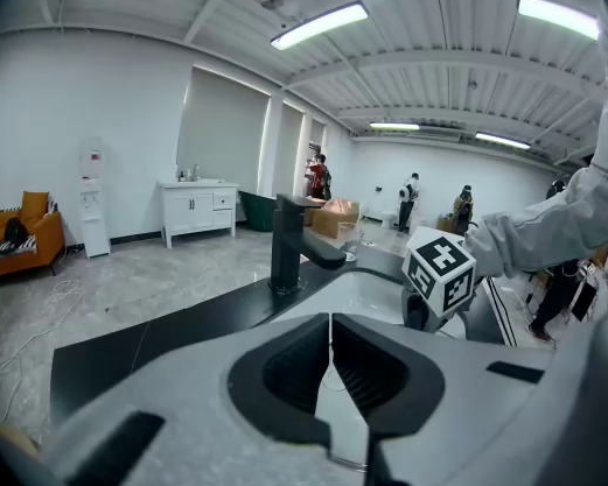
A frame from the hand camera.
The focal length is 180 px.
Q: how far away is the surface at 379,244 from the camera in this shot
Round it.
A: 121 in
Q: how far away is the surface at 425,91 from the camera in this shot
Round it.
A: 75 in
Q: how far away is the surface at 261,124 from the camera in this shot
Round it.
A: 112 in
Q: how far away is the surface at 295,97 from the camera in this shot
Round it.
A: 118 in
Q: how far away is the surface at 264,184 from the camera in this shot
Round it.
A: 128 in
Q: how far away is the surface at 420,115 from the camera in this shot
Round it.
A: 97 in
